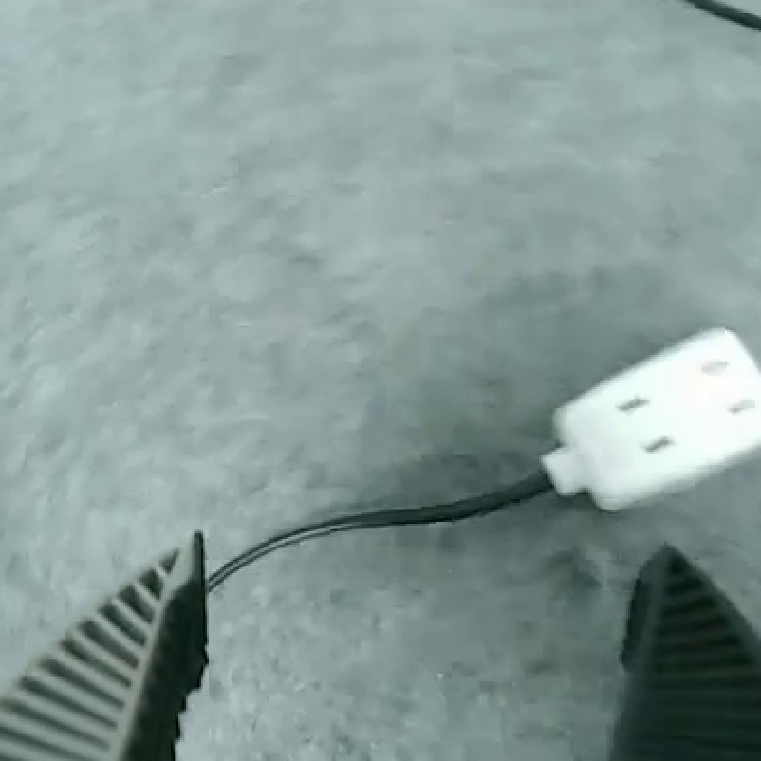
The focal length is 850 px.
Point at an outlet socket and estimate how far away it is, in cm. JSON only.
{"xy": [670, 418], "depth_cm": 21.5}
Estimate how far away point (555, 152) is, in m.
0.265
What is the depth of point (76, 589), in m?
0.259
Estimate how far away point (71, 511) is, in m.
0.268
